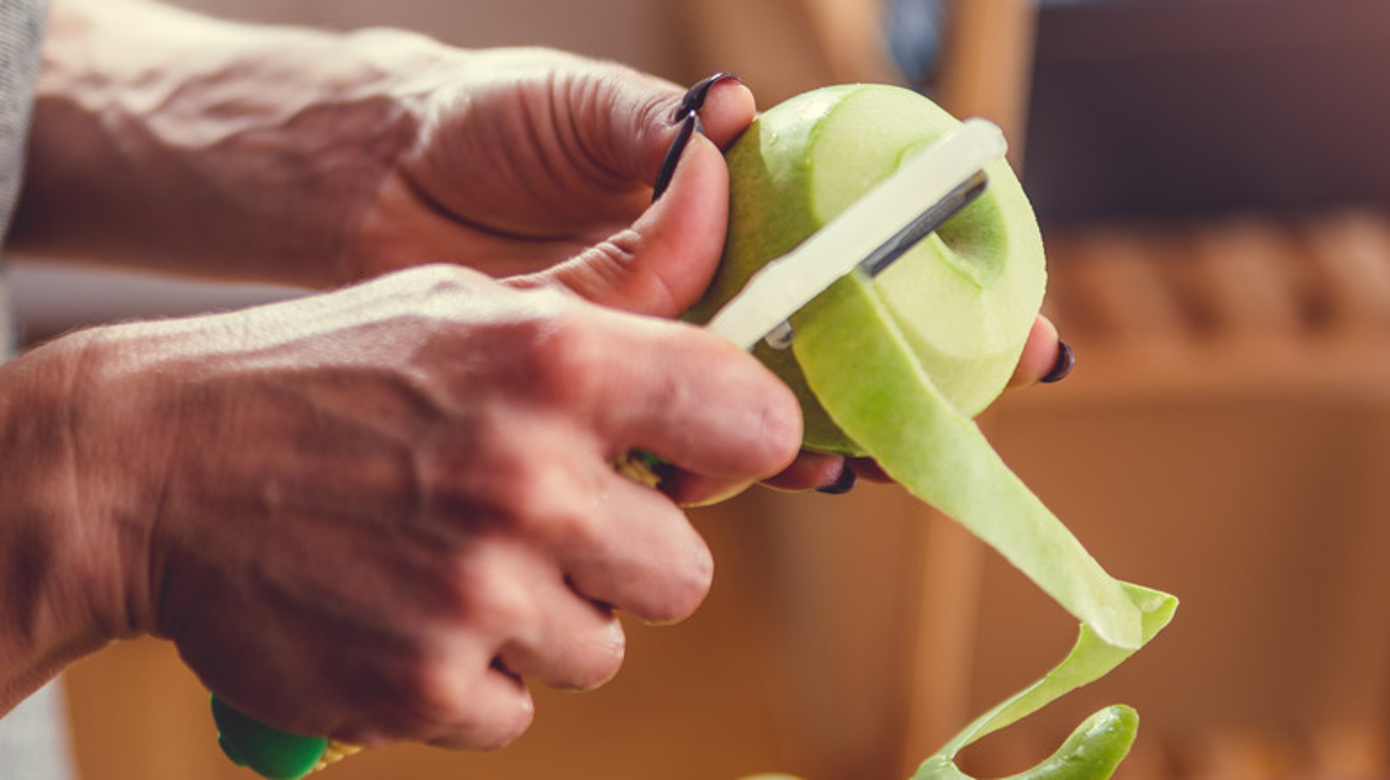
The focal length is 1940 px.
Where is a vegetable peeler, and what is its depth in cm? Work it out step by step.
Location: (747, 328)
Edge pixels: (234, 761), (993, 125)
Size in the image = sqrt((993 - 234)^2 + (761 - 125)^2) = 990 px
Real size: about 18.5 cm
Depth = focal length * real size / size in the image = 1940 * 18.5 / 990 = 36.3 cm
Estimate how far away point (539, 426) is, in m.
0.35
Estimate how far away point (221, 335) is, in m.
0.36
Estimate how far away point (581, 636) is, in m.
0.37
